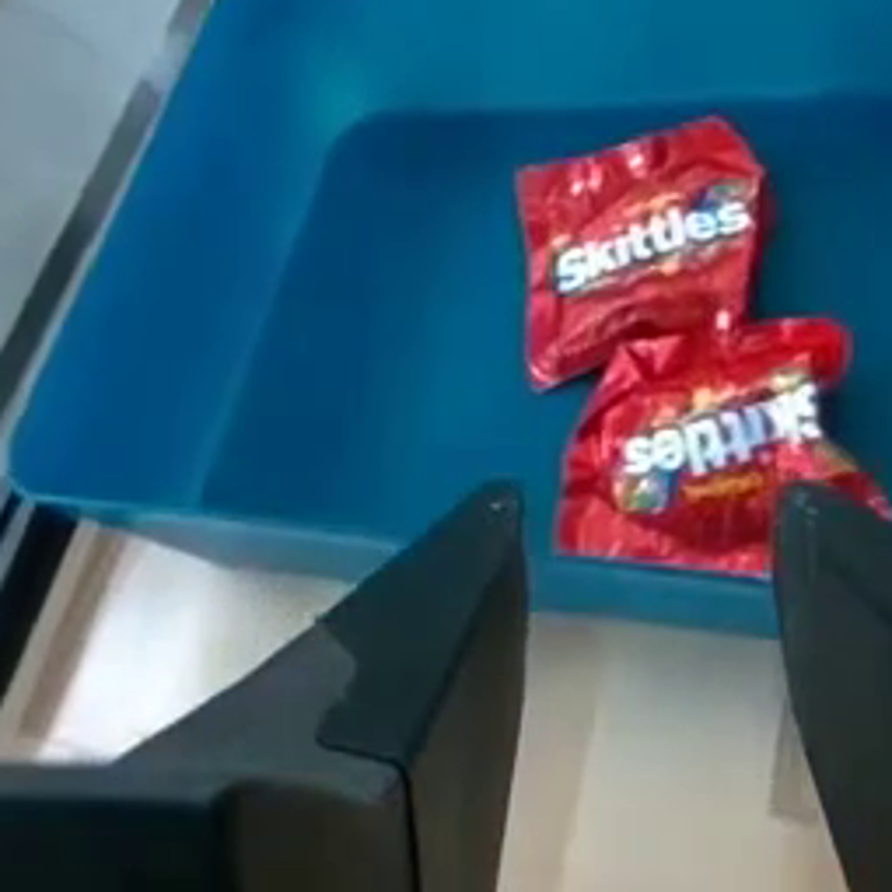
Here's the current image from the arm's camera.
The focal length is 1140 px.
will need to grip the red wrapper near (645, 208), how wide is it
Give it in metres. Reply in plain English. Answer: A gripper closing on the red wrapper near (645, 208) needs an opening of about 0.070 metres.
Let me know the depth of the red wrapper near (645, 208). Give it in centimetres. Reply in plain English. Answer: From the viewpoint of this photo, the red wrapper near (645, 208) is 33.1 centimetres away.
